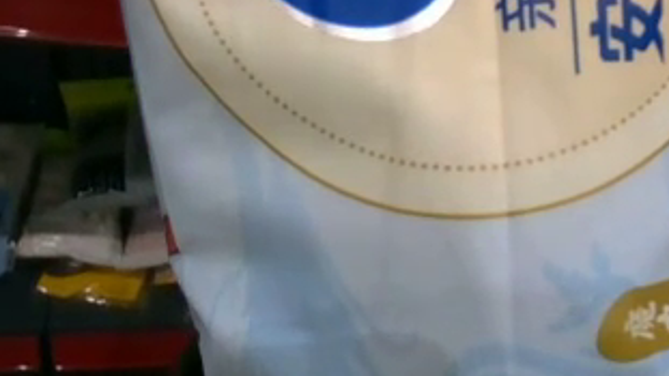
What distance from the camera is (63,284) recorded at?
29.73 inches

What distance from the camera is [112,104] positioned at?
0.85m

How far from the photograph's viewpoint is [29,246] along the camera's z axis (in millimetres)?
745

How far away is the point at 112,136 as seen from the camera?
2.642ft

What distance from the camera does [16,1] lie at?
0.43 metres

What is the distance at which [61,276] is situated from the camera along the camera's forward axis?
75.7 cm

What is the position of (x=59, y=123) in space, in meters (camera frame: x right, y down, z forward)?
(-0.312, -0.070, 0.865)

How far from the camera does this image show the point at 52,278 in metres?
0.76

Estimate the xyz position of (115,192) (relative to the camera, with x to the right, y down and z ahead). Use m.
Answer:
(-0.219, 0.008, 0.751)

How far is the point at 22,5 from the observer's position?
43.4cm

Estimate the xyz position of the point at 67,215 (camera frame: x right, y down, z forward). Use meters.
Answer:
(-0.271, 0.032, 0.764)

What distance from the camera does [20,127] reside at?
2.719 feet
